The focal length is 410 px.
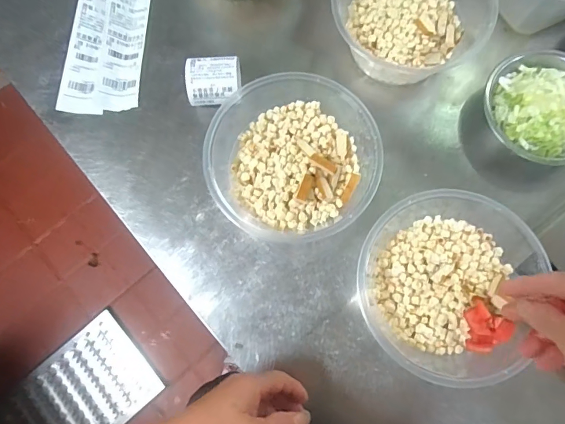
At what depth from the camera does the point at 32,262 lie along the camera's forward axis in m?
1.21

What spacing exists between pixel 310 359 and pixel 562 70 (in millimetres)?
414

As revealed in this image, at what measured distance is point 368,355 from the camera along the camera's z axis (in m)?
0.42

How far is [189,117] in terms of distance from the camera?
1.566 feet

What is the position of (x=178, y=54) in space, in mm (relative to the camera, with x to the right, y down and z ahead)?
(-127, -192, 498)

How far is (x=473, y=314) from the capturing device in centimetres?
37.1

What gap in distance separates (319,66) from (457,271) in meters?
0.30

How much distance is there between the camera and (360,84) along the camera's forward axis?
0.49 meters

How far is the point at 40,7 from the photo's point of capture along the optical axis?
0.52m

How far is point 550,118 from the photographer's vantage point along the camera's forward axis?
0.43 metres

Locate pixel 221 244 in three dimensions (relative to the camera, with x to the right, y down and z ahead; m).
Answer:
(-0.067, 0.035, 0.447)

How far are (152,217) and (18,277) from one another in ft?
3.29

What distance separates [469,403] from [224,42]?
0.49 m

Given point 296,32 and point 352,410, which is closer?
point 352,410

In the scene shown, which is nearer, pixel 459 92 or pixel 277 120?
pixel 277 120

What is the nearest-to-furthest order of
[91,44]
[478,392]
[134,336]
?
[478,392]
[91,44]
[134,336]

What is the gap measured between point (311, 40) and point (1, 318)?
1325mm

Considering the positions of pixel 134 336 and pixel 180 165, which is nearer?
pixel 180 165

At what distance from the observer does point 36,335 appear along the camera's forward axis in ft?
3.83

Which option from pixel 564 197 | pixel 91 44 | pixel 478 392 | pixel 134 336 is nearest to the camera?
pixel 478 392

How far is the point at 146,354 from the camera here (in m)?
1.15

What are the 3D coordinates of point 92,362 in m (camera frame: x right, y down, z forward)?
(-0.539, 0.429, 1.157)

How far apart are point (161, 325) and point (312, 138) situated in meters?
0.91
